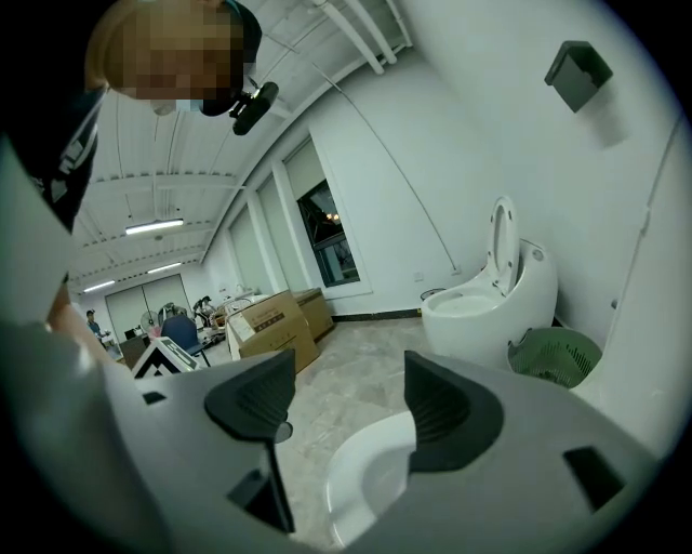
Which object, the spot at column 454, row 340 or the spot at column 349, row 177, has more distance to the camera? spot at column 349, row 177
Let me know the depth of the spot at column 471, row 165. In m, please. Number only. 1.0
For the spot at column 216, row 180 and the spot at column 413, row 269, how much farther from the camera is the first in m? Number only. 0.7
Camera-wise, the spot at column 366, row 147 or the spot at column 426, row 155, which is closer? spot at column 426, row 155
If I drew a straight line from the spot at column 413, row 269 to the spot at column 366, row 147, how long would it be in m? Number only. 1.3
